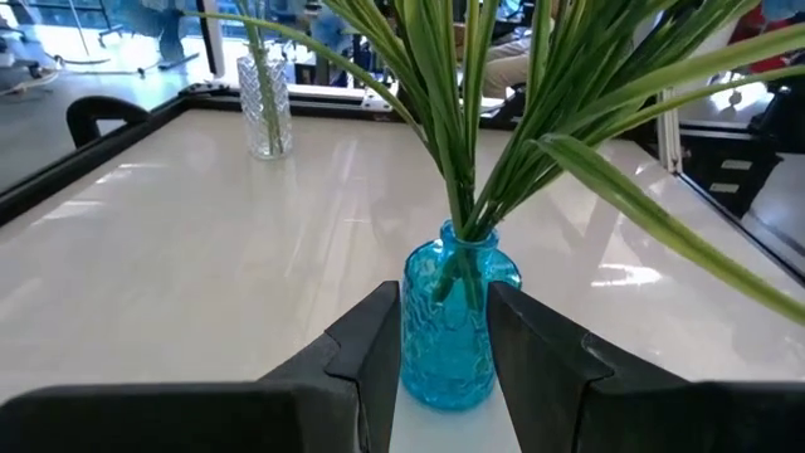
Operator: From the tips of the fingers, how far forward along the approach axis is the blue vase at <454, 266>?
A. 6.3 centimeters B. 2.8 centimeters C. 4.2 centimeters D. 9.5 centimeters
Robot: D
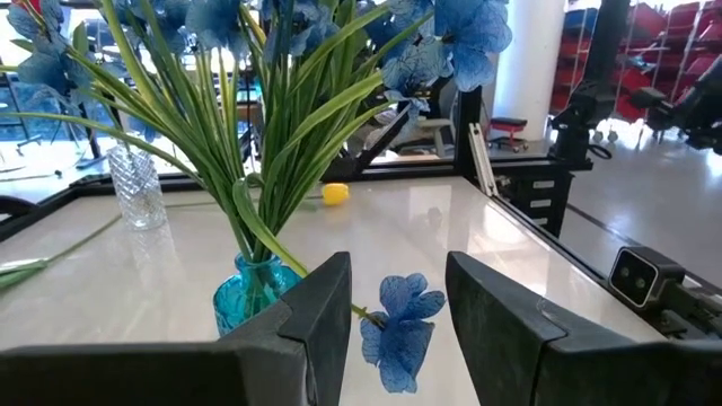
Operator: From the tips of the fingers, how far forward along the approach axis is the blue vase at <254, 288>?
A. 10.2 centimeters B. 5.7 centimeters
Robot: A
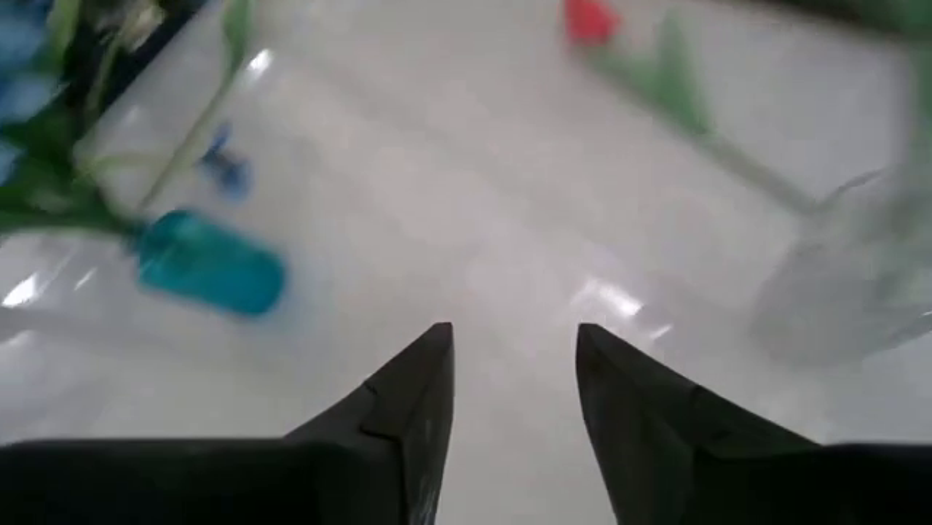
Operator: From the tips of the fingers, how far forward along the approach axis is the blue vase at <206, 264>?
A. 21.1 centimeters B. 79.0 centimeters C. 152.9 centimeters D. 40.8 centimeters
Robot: A
